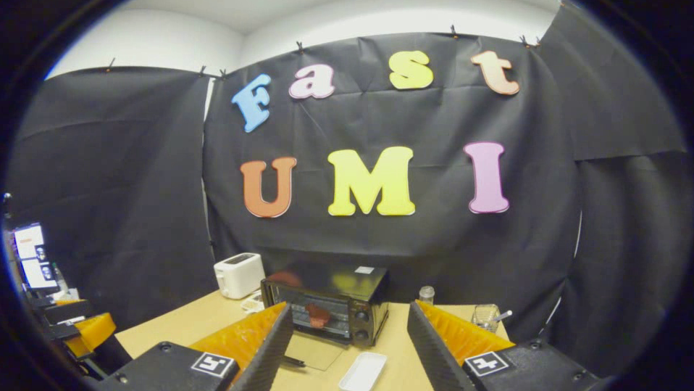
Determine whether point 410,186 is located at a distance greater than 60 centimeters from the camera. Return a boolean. True
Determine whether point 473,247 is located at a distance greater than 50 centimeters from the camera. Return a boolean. True
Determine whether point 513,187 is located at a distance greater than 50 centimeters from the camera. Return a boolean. True
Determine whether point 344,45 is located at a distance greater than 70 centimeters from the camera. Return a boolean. True
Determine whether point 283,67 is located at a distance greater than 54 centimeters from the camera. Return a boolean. True
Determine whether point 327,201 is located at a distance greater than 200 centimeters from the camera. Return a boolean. False
